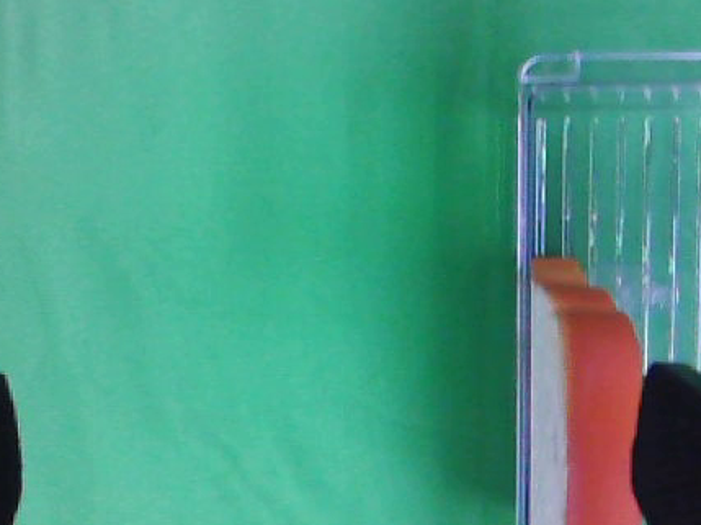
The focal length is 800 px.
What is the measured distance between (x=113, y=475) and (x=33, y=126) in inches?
6.11

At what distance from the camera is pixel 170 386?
1.161 feet

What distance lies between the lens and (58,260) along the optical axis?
34.8cm

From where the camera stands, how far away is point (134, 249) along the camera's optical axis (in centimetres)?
34.8

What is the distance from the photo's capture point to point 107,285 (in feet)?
1.146

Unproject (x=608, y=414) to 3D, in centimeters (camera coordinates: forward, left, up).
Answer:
(22.2, -6.9, -4.0)

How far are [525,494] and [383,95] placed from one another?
0.169 m

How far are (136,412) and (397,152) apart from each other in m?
0.160

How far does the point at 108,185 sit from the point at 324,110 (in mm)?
99

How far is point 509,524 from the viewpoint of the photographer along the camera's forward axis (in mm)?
360

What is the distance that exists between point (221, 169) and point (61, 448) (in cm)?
14.1

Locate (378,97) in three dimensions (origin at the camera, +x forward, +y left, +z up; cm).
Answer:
(34.2, -1.2, 7.1)

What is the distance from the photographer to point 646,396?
12.1 cm

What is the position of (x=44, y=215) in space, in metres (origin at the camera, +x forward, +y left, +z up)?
(0.346, 0.132, 0.021)

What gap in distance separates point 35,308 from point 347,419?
0.473 ft

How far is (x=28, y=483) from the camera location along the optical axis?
1.173 feet

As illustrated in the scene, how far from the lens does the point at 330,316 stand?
35.1 centimetres

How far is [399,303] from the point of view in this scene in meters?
0.351
